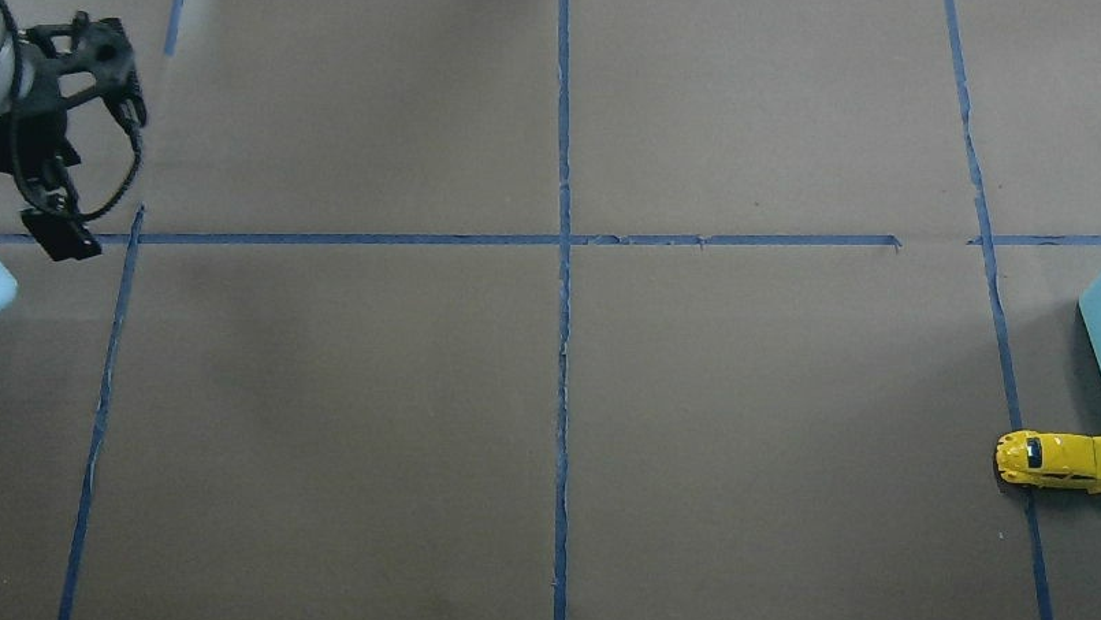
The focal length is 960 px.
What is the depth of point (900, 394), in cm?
85.0
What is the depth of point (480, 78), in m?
0.965
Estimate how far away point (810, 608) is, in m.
0.784
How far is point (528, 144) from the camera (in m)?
0.936
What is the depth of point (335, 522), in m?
0.801
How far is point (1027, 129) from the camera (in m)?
0.942
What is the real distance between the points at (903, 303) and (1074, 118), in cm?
27.5
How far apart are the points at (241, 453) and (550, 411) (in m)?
0.268
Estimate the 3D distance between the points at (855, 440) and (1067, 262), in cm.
27.6
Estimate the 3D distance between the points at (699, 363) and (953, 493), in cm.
24.3
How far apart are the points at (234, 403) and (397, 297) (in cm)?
16.9
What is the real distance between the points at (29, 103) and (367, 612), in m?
0.446
